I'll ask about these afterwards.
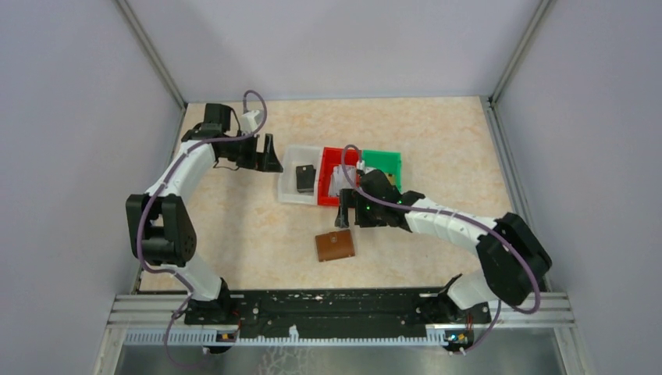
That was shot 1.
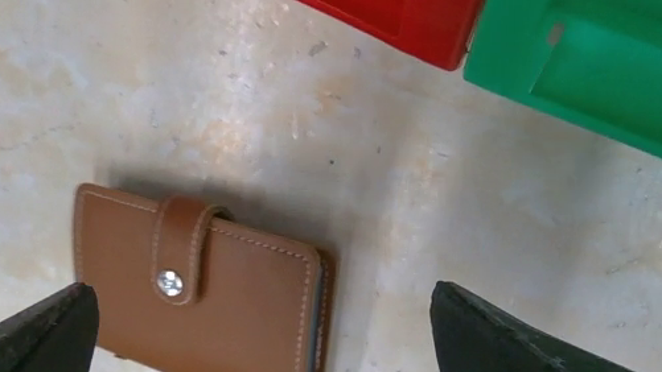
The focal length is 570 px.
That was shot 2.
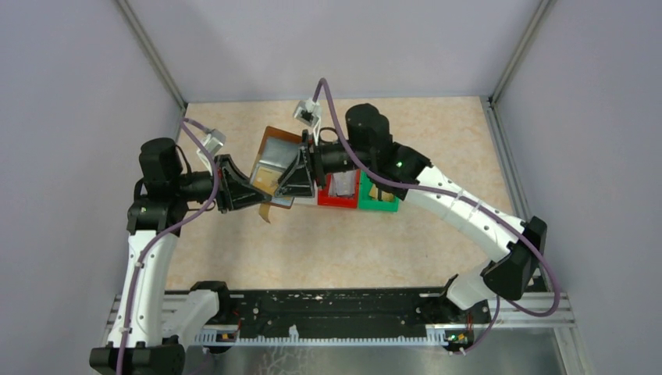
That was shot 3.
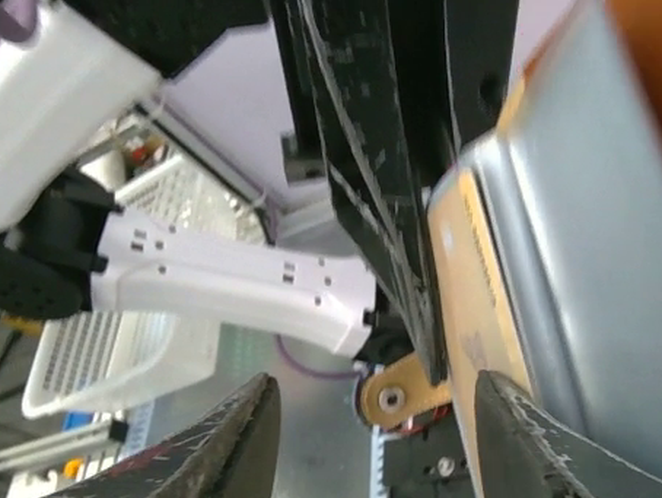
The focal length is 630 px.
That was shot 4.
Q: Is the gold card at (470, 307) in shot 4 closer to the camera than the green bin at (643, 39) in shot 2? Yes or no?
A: No.
